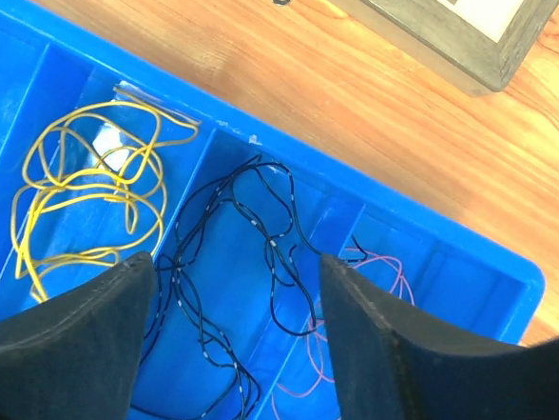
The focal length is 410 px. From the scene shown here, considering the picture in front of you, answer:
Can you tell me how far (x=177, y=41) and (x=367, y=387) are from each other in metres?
0.22

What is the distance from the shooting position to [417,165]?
27.4cm

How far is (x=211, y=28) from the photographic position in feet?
0.80

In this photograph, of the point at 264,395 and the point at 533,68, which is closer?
the point at 264,395

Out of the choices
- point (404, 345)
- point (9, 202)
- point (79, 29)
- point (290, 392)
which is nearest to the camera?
point (404, 345)

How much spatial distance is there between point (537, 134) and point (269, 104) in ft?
0.60

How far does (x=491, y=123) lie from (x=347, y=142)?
0.10 metres

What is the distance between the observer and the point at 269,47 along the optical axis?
0.25m

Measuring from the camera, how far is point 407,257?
274 mm

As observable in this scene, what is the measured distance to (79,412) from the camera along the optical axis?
0.08 meters

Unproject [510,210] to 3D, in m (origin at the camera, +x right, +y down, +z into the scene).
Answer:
(0.158, 0.001, 0.289)

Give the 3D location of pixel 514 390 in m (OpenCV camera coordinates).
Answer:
(0.025, 0.020, 0.045)

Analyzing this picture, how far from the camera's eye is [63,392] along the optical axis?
7.6 centimetres

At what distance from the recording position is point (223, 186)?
24.6 cm

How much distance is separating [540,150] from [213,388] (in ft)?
0.89

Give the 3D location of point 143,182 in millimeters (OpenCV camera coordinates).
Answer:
(-82, -17, 240)

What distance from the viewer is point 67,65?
19.6cm

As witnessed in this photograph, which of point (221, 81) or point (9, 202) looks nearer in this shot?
point (9, 202)

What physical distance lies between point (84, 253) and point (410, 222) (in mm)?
186

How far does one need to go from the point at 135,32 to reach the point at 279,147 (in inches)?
5.21

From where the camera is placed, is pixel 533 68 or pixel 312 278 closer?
pixel 312 278

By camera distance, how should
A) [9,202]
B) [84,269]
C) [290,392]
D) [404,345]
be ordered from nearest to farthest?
[404,345] < [9,202] < [84,269] < [290,392]

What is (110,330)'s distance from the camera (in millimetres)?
101
